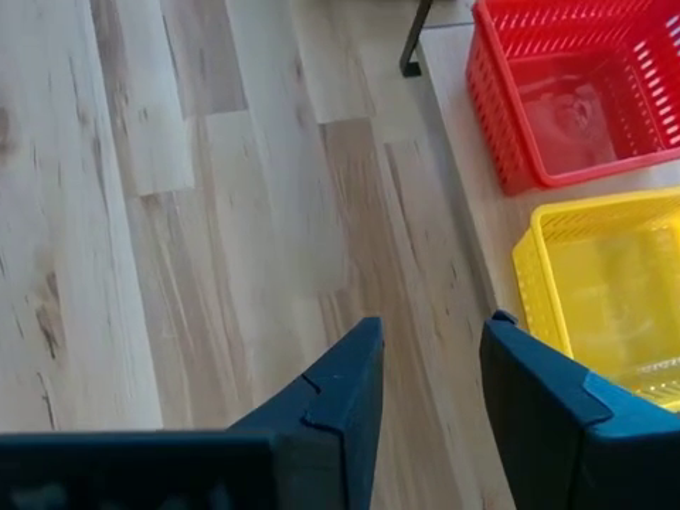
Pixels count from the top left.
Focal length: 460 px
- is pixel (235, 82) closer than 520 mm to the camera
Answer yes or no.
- Yes
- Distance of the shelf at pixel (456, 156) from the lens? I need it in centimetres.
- 29.3 cm
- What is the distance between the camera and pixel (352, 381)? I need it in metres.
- 0.072 m
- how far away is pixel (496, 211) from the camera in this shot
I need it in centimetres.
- 28.8 cm
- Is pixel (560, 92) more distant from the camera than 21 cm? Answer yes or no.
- Yes
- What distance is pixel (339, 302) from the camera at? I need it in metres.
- 0.313 m
